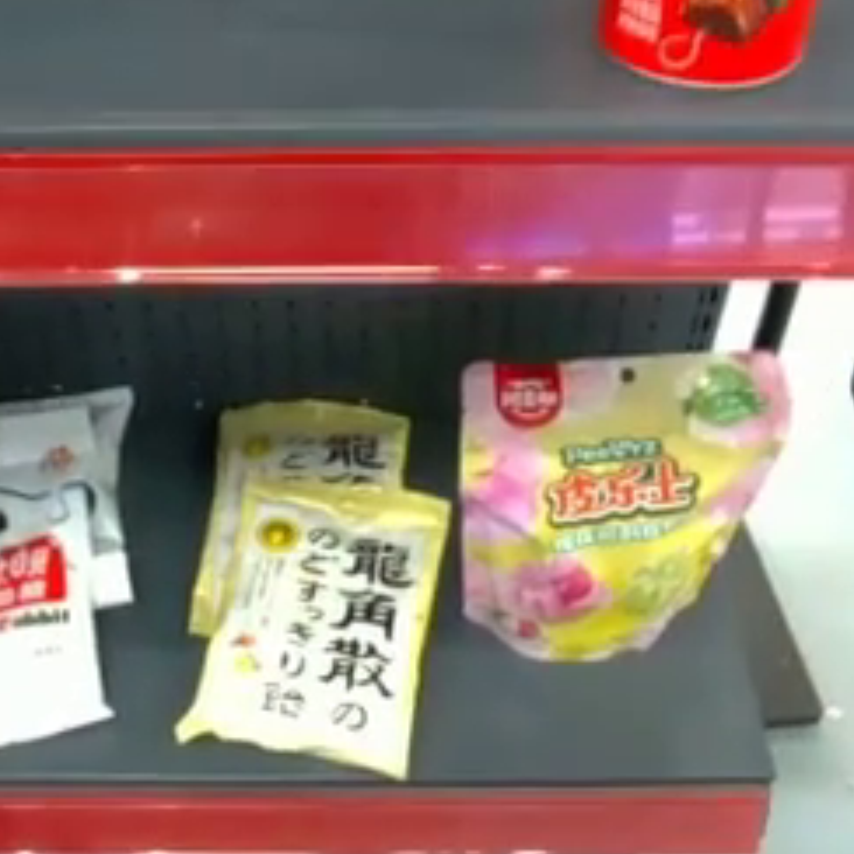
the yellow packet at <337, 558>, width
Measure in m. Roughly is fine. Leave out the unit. 0.12
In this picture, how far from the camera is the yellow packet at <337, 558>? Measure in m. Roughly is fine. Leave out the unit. 0.73
